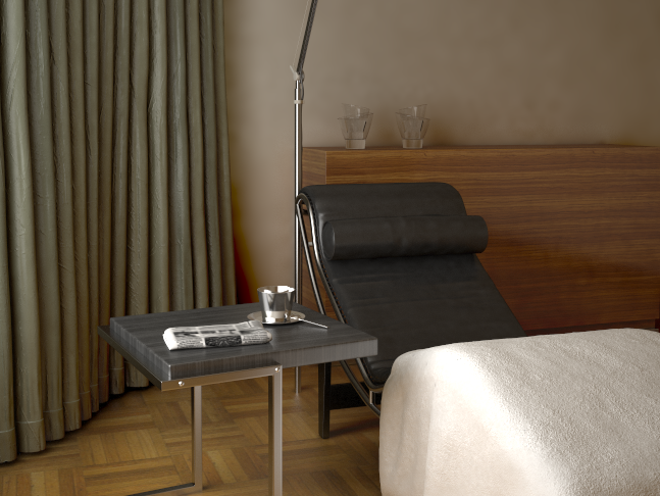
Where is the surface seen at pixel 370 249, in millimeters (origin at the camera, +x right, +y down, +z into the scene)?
(132, 4, 2925)

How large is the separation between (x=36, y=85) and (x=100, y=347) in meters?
0.99

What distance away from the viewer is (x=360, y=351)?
2.15 metres

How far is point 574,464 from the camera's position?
1.75 metres

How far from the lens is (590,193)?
13.4ft

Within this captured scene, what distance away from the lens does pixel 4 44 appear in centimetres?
260

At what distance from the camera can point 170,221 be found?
3.48m

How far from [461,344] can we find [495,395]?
24 centimetres

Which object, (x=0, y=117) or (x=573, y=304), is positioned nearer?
(x=0, y=117)

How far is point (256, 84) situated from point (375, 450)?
179 cm

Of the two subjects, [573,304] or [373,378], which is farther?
[573,304]

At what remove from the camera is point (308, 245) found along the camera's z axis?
3138 millimetres

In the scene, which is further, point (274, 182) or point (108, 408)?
point (274, 182)

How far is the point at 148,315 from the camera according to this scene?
2.38 meters

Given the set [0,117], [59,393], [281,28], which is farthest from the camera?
[281,28]

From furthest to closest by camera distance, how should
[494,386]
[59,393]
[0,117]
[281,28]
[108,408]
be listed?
[281,28], [108,408], [59,393], [0,117], [494,386]

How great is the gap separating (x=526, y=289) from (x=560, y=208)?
0.39 metres

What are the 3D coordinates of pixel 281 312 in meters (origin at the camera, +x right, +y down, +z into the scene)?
(-0.12, 0.16, 2.30)

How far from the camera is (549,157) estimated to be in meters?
3.97

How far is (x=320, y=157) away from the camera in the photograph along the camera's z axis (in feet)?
12.1

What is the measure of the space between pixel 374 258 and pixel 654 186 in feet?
5.96

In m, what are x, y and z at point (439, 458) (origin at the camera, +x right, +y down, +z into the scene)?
(0.25, 0.47, 2.06)

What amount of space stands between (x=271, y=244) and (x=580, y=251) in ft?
4.60
